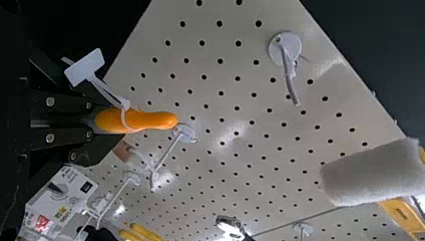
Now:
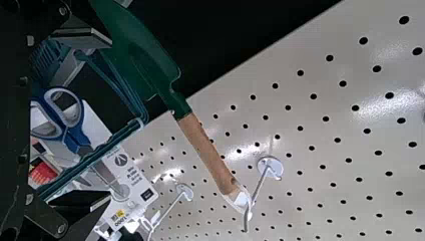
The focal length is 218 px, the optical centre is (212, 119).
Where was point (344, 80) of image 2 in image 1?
[201, 40]
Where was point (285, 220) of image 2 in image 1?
[217, 177]
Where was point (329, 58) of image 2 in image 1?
[182, 24]
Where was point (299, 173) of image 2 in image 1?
[207, 131]
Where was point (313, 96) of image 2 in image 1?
[187, 61]
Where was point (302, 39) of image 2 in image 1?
[155, 13]
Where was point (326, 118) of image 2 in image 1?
[204, 77]
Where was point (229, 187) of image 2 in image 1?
[125, 155]
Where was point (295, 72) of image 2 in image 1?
[163, 44]
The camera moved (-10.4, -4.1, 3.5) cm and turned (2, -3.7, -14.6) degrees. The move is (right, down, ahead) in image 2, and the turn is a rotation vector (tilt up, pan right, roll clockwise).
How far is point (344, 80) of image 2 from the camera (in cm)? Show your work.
In image 1: (201, 40)
Lens distortion: small
Corrected for the turn = (201, 40) rotated by (-2, 3.7, 14.6) degrees = (234, 50)
Shift in x = 234 - 344 = -110 px
Pixels from centre = 234 - 212 = 22 px
Depth = (focal length * move right - pixels from centre * move ahead) / shift = (218 * (-10.4) - 22 * 3.5) / (-110) = (-2267.2 - 77) / (-110) = -2344.2 / (-110) = 21.3 cm
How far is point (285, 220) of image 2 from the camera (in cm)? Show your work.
In image 1: (217, 177)
Lens distortion: small
Corrected for the turn = (217, 177) rotated by (-2, 3.7, 14.6) degrees = (215, 186)
Shift in x = 215 - 285 = -70 px
Pixels from centre = 215 - 212 = 3 px
Depth = (focal length * move right - pixels from centre * move ahead) / shift = (218 * (-10.4) - 3 * 3.5) / (-70) = (-2267.2 - 10.5) / (-70) = -2277.7 / (-70) = 32.5 cm
